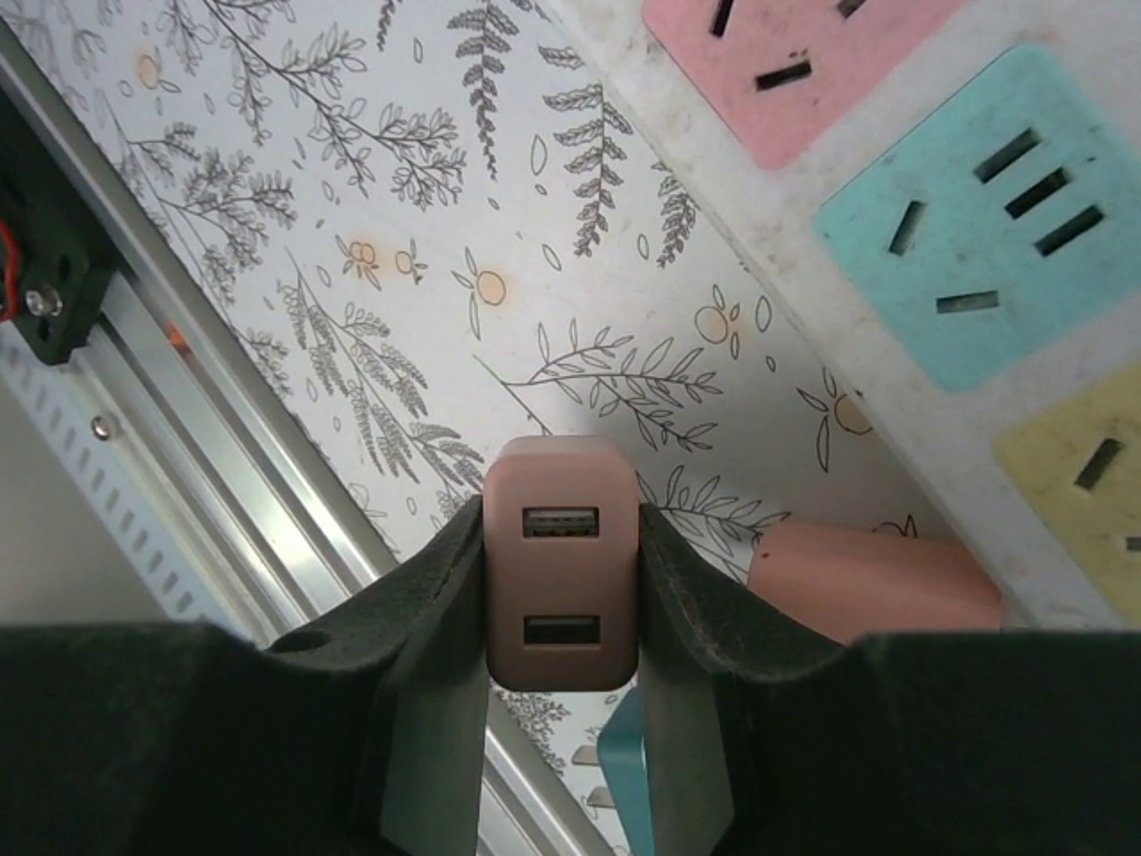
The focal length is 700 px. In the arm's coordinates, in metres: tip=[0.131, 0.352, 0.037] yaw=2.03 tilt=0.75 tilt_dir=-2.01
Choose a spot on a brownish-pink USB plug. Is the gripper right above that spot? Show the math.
Brownish-pink USB plug: pixel (560, 598)
Spot straight below the gripper: (619, 477)
Offset right in the picture ≈ 0.017 m (as if seen from straight overhead; perspective puts the point's pixel left of the landing spot)
Offset up in the picture ≈ 0.001 m
Picture right, in the arm's axes = (cos(yaw), sin(yaw)) = (cos(2.03), sin(2.03)) = (-0.443, 0.896)
Picture up, in the arm's axes = (-sin(yaw), cos(yaw)) = (-0.896, -0.443)
Move = offset right × picture right + offset up × picture up = 0.017 × (-0.443, 0.896) + 0.001 × (-0.896, -0.443) = (-0.008, 0.015) m
Goal = tip + move = (0.131, 0.352) + (-0.008, 0.015) = (0.123, 0.367) m
Length of the move = √((-0.008)² + 0.015²) = 0.017 m
Lined up (within 0.02 m)? 0.017 < 0.02, so yes
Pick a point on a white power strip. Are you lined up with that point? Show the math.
White power strip: pixel (892, 179)
Spot straight below the gripper: (619, 477)
Offset right in the picture ≈ 0.056 m
Offset up in the picture ≈ 0.067 m
Picture right, in the arm's axes = (cos(yaw), sin(yaw)) = (cos(2.03), sin(2.03)) = (-0.443, 0.896)
Picture up, in the arm's axes = (-sin(yaw), cos(yaw)) = (-0.896, -0.443)
Move = offset right × picture right + offset up × picture up = 0.056 × (-0.443, 0.896) + 0.067 × (-0.896, -0.443) = (-0.085, 0.020) m
Goal = tip + move = (0.131, 0.352) + (-0.085, 0.020) = (0.046, 0.372) m
Length of the move = √((-0.085)² + 0.020²) = 0.087 m
Lined up (within 0.02 m)? 0.087 ≥ 0.02, so no
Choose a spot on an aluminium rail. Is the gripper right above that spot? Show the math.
Aluminium rail: pixel (197, 411)
Spot straight below the gripper: (619, 477)
Offset right in the picture ≈ -0.169 m
Offset up in the picture ≈ -0.007 m (as if seen from straight overhead; perspective puts the point's pixel above the landing spot)
Picture right, in the arm's axes = (cos(yaw), sin(yaw)) = (cos(2.03), sin(2.03)) = (-0.443, 0.896)
Picture up, in the arm's axes = (-sin(yaw), cos(yaw)) = (-0.896, -0.443)
Move = offset right × picture right + offset up × picture up = -0.169 × (-0.443, 0.896) + (-0.007) × (-0.896, -0.443) = (0.081, -0.148) m
Goal = tip + move = (0.131, 0.352) + (0.081, -0.148) = (0.212, 0.204) m
Length of the move = √(0.081² + (-0.148)²) = 0.169 m
Lined up (within 0.02 m)? 0.169 ≥ 0.02, so no
